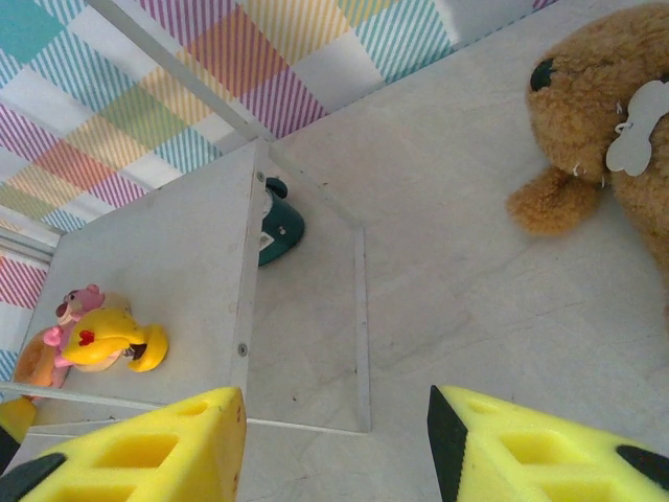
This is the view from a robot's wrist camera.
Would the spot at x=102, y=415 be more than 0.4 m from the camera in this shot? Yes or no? No.
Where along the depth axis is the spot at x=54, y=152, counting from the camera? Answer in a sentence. From the viewpoint of this photo, the spot at x=54, y=152 is 0.615 m away.
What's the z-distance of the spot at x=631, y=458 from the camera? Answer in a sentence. The spot at x=631, y=458 lies at roughly 0.060 m from the camera.
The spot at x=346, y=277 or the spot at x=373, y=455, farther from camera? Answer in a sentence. Comparing the spot at x=373, y=455 and the spot at x=346, y=277, the more distant object is the spot at x=346, y=277.
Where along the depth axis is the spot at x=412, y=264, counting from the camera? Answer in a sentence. The z-distance from the camera to the spot at x=412, y=264 is 0.386 m.
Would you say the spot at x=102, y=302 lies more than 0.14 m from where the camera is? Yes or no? Yes.
